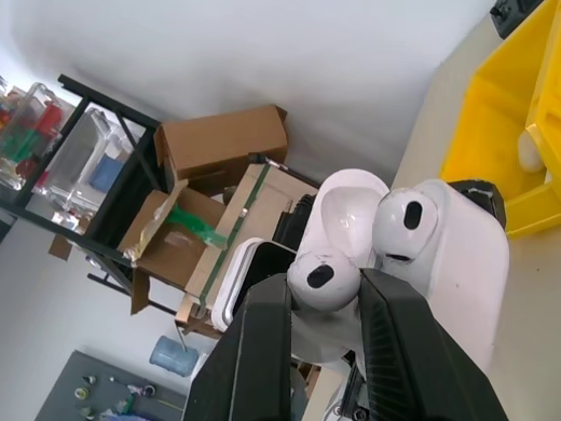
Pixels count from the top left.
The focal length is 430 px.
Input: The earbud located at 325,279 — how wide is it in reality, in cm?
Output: 1.6 cm.
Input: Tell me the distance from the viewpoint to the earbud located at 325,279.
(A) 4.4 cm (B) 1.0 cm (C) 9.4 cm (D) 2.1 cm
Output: C
